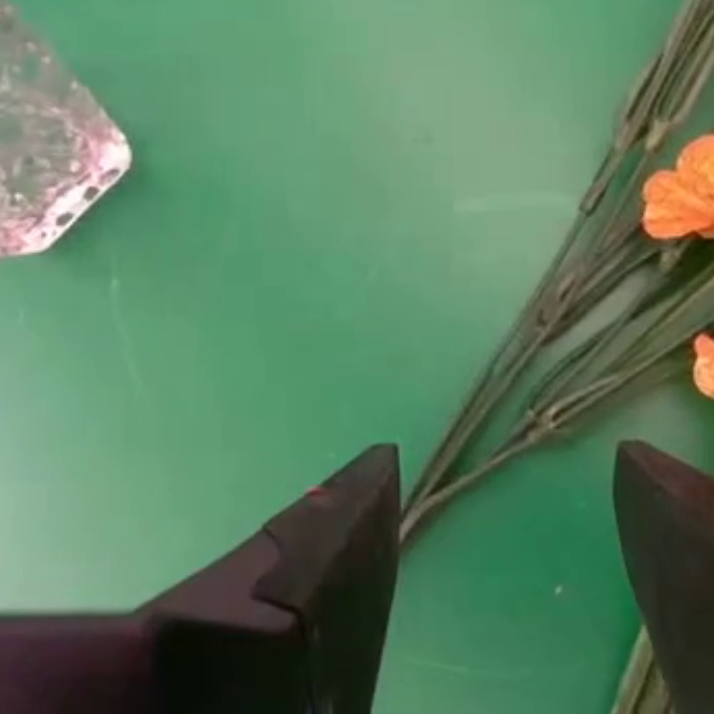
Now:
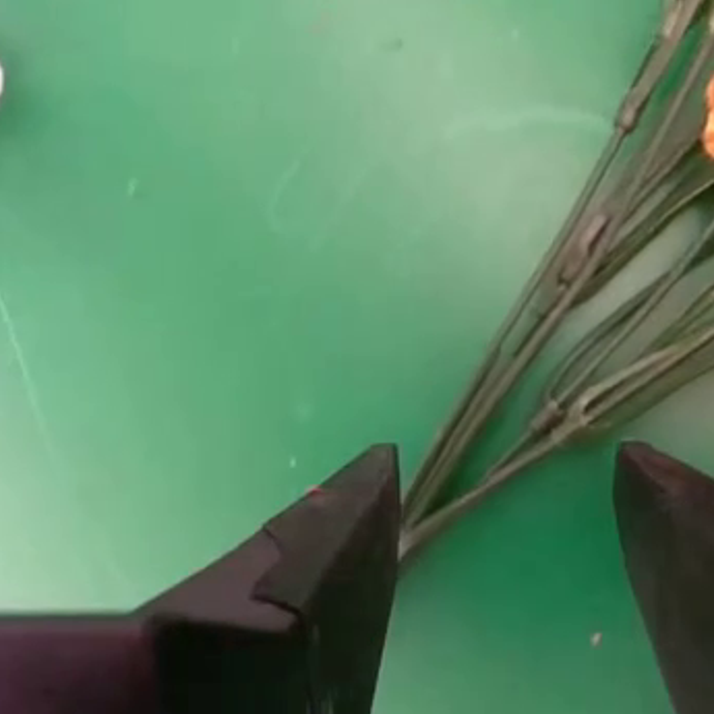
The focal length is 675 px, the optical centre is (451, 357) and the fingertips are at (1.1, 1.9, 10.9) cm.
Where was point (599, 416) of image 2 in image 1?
[562, 423]
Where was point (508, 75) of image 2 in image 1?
[505, 168]
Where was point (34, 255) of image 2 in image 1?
[146, 288]
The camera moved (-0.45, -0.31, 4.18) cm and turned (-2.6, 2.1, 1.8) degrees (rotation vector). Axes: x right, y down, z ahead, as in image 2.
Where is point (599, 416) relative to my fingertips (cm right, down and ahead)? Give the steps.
Match in image 1: (562, 423)
Lens distortion: small
Corrected for the turn = (562, 423) rotated by (2.6, -2.1, -1.8) degrees = (538, 389)
Shift in x = 538 - 599 = -61 px
Pixels from centre = 538 - 451 = 87 px
Depth = (focal length * move right - pixels from centre * move ahead) / shift = (675 * (-0.45) - 87 * 4.18) / (-61) = (-303.75 - 363.66) / (-61) = -667.41 / (-61) = 10.9 cm
Right of the camera = (x - centre x) * depth / focal length = (599 - 451) * 10.9 / 675 = 2.4 cm
Down from the camera = (y - centre y) * depth / focal length = (416 - 357) * 10.9 / 675 = 1.0 cm
From the fingertips = (right, down, depth) - fingertips = (2.4, 1.0, 10.9) - (1.1, 1.9, 10.9) = (1.3, -0.9, 0.0) cm
Is that point where the fingertips would close? yes
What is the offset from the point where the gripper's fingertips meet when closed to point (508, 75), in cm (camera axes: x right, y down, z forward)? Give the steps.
Match in image 1: (505, 168)
Lens distortion: small
Corrected for the turn = (505, 168) rotated by (2.6, -2.1, -1.8) degrees = (474, 134)
Shift in y = 134 - 75 = 59 px
Pixels from centre = 134 - 357 = -223 px
Depth = (focal length * move down - pixels from centre * move ahead) / shift = (675 * (-0.31) - (-223) * 4.18) / 59 = (-209.25 - (-932.14)) / 59 = 722.89 / 59 = 12.3 cm
Right of the camera = (x - centre x) * depth / focal length = (508 - 451) * 12.3 / 675 = 1.0 cm
Down from the camera = (y - centre y) * depth / focal length = (75 - 357) * 12.3 / 675 = -5.1 cm
From the fingertips = (right, down, depth) - fingertips = (1.0, -5.1, 12.3) - (1.1, 1.9, 10.9) = (-0.1, -7.0, 1.4) cm
Is that point where the fingertips would close? no
